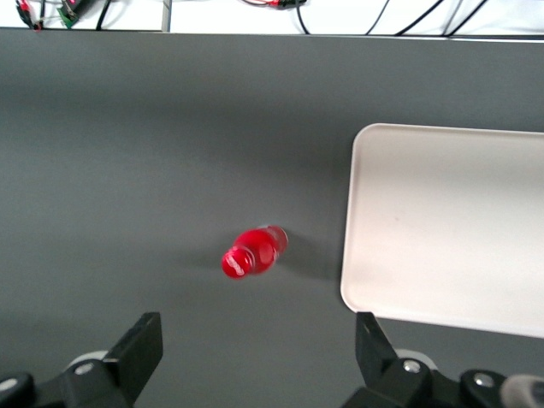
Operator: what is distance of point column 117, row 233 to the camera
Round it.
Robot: about 51 centimetres
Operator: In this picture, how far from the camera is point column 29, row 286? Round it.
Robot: about 53 centimetres
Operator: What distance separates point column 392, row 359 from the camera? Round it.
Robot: about 10 centimetres
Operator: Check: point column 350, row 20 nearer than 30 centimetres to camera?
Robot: nope
